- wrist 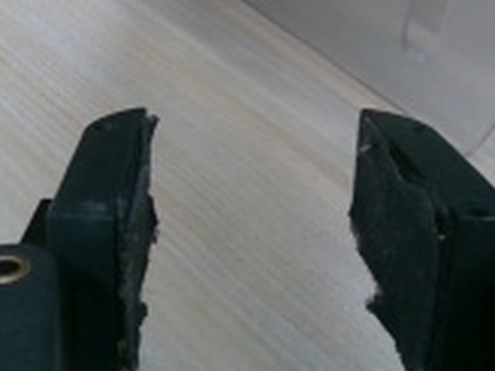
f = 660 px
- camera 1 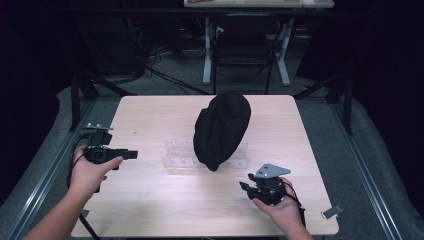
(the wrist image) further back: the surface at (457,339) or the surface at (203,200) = surface at (203,200)
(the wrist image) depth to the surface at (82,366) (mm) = 79
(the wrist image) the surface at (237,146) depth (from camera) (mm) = 199
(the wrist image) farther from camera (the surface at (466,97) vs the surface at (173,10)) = surface at (173,10)
